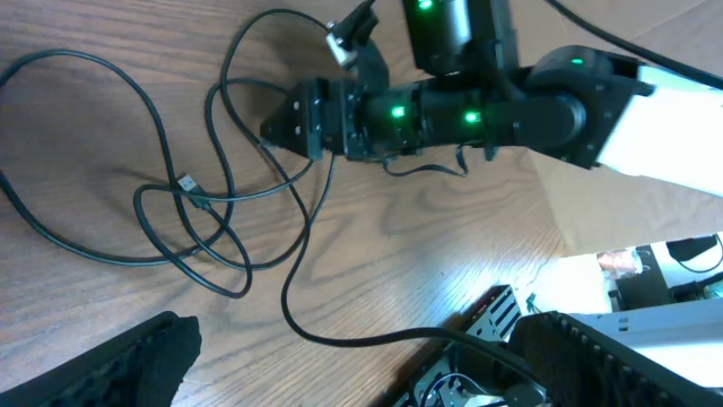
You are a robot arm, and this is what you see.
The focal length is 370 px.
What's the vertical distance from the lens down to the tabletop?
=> The camera is at 335 mm.
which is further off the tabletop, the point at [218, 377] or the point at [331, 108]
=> The point at [331, 108] is higher.
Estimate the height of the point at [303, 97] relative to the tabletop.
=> Its height is 116 mm.
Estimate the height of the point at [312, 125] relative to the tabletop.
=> Its height is 112 mm.
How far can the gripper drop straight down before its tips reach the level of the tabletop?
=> The drop is 258 mm.
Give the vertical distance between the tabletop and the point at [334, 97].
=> Its height is 129 mm.
